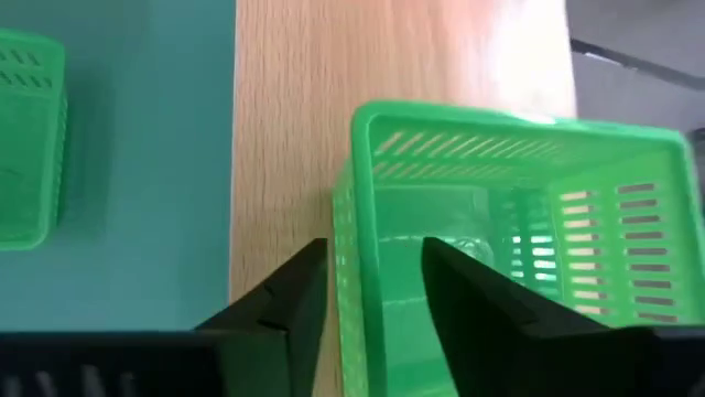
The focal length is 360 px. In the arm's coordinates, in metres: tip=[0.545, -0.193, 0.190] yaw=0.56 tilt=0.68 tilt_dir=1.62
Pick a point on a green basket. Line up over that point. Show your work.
Green basket: pixel (33, 97)
Where the gripper would land: (274, 271)
Error right in the picture ≈ -0.161 m
Error up in the picture ≈ 0.105 m
Picture right, in the arm's axes = (cos(yaw), sin(yaw)) = (cos(0.56), sin(0.56)) = (0.847, 0.531)
Picture up, in the arm's axes = (-sin(yaw), cos(yaw)) = (-0.531, 0.847)
Move = error right · picture right + error up · picture up = -0.161 · (0.847, 0.531) + 0.105 · (-0.531, 0.847) = (-0.192, 0.003) m
New position = tip + move = (0.545, -0.193) + (-0.192, 0.003) = (0.353, -0.190) m
Distance to move = √((-0.192)² + 0.003²) = 0.192 m
Lined up to begin with (within 0.02 m)? 0.192 ≥ 0.02, so no
